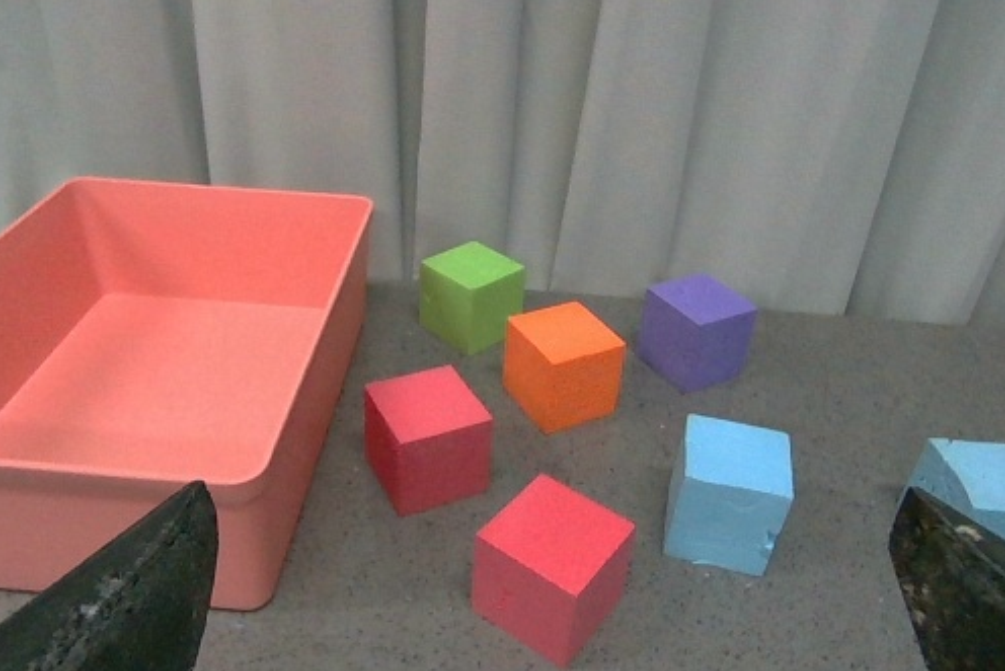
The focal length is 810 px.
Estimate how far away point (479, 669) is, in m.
0.402
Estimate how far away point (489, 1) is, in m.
0.589
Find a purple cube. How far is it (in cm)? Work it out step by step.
Location: (698, 325)
Endpoints: (643, 323), (749, 341)
Apparent size = sqrt((749 - 643)**2 + (341 - 323)**2) = 108 px
Physical size ~ 8.0 cm
Depth = focal length * physical size / apparent size = 810 * 8.0 / 108 = 60.0 cm
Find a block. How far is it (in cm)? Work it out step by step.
Location: (552, 556)
Endpoints: (505, 631), (592, 501)
Apparent size = sqrt((592 - 505)**2 + (631 - 501)**2) = 156 px
Physical size ~ 8.0 cm
Depth = focal length * physical size / apparent size = 810 * 8.0 / 156 = 41.5 cm
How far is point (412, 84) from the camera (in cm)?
65.7
